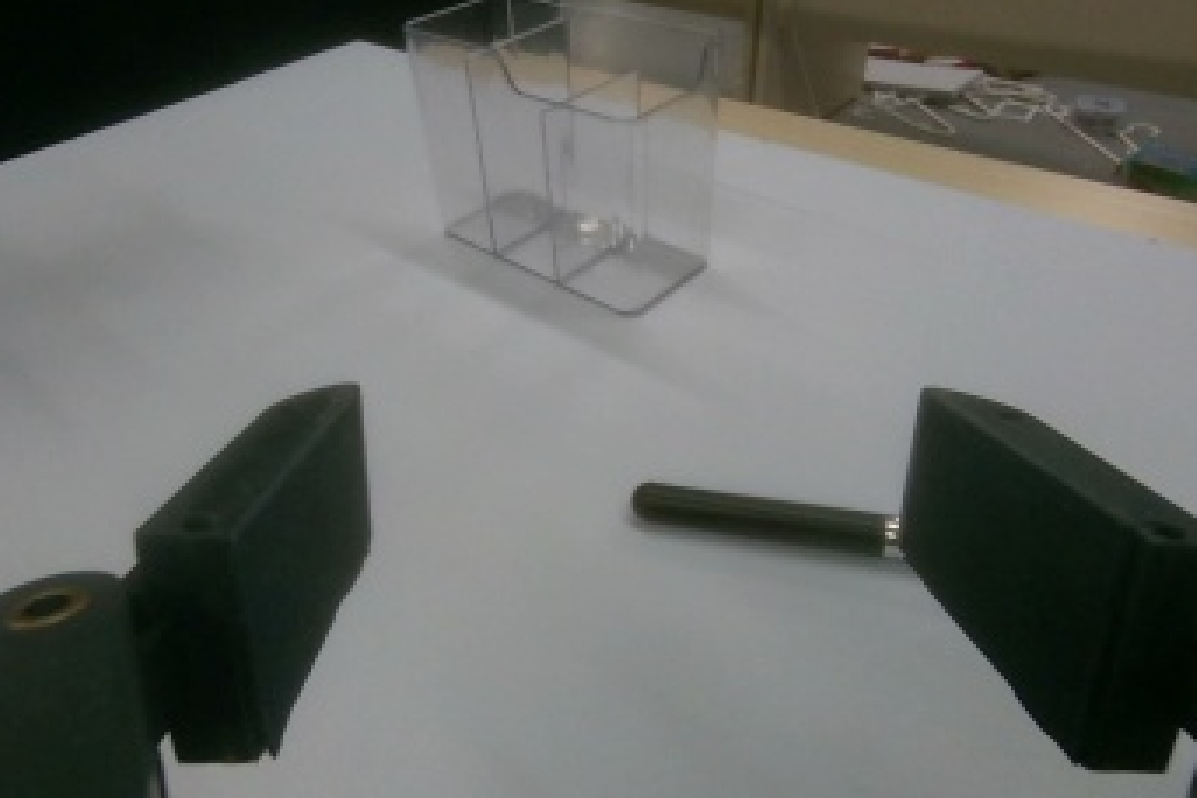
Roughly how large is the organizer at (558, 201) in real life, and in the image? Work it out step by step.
Actual size ≈ 12.0 cm
Edges: (548, 277), (566, 8)
Size in pixels = √((566 − 548)² + (277 − 8)²) = 270 px
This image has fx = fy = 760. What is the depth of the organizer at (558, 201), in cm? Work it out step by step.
Distance = focal length × actual size / size in pixels = 760 × 12.0 / 270 = 33.8 cm
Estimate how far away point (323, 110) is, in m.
0.534
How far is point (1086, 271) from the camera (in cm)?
33.2
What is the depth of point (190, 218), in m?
0.420
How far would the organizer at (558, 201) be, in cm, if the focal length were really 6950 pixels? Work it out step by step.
Distance = focal length × actual size / size in pixels = 6950 × 12.0 / 270 = 308.9 cm
